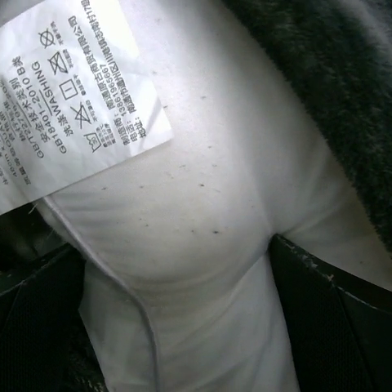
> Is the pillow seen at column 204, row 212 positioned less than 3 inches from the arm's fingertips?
Yes
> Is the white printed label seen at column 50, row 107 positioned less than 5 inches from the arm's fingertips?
Yes
